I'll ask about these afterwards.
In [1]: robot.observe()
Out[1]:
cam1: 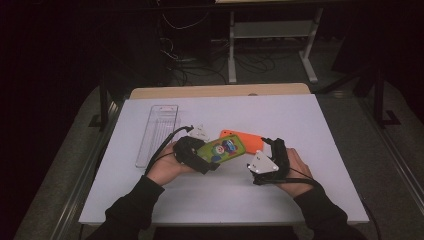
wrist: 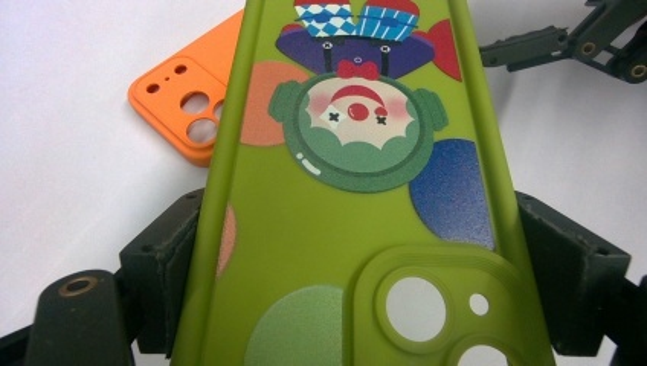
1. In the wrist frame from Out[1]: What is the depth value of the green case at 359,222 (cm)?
6.8 centimetres
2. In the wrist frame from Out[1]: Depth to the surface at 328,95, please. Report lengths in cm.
8.2 centimetres
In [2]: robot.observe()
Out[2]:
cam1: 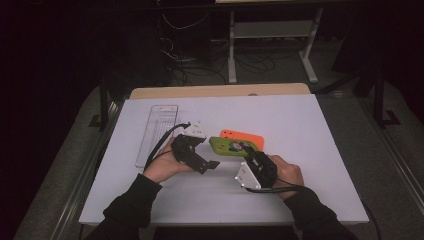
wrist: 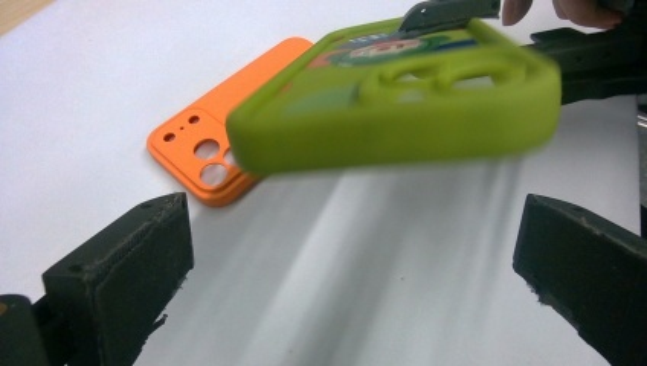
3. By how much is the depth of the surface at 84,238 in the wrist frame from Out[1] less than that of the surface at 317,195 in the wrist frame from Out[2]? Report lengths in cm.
4.5 centimetres
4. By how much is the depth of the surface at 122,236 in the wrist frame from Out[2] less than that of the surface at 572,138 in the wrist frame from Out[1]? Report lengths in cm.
14.4 centimetres
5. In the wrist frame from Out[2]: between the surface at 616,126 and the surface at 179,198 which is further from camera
the surface at 616,126
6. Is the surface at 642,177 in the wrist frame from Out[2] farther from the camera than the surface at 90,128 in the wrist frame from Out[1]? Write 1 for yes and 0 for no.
1
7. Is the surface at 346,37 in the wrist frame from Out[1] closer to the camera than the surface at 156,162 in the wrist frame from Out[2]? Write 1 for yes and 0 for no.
1
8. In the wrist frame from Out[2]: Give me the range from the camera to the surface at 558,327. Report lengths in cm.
18.3 centimetres
